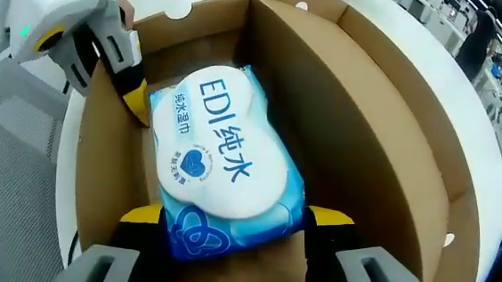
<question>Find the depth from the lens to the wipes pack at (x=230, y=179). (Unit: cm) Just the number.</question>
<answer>9.6</answer>
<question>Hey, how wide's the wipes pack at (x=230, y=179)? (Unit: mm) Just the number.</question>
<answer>75</answer>
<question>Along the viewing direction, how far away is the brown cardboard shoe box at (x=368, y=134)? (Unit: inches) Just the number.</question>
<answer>3.0</answer>
